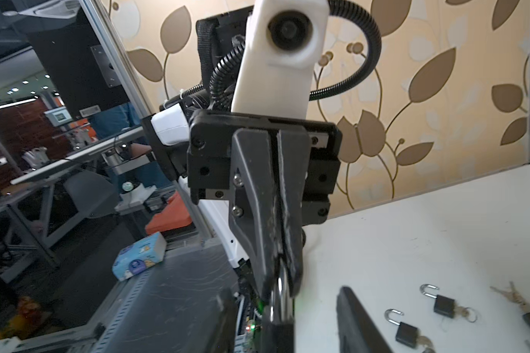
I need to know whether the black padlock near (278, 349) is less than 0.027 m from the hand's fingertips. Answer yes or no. Yes
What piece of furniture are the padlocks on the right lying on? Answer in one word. Table
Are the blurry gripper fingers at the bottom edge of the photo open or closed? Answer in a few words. They are open.
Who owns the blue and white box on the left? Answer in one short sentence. I can't tell from the photo who owns it.
